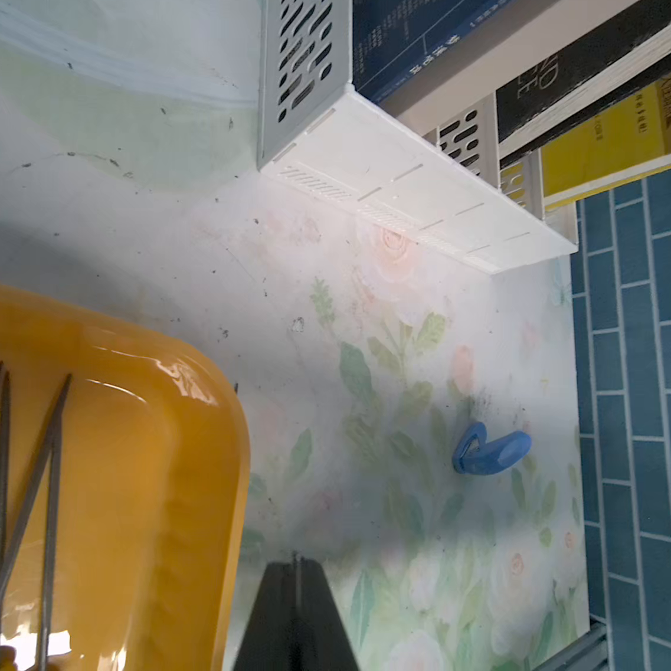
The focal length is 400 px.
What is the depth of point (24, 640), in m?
0.18
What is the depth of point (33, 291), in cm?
19.5
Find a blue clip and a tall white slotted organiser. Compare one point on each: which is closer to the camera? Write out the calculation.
Blue clip: at (479, 458), depth ≈ 37.8 cm
Tall white slotted organiser: at (333, 146), depth ≈ 25.5 cm
Comparison: 25.5 < 37.8
Answer: tall white slotted organiser
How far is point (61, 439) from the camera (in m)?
0.19
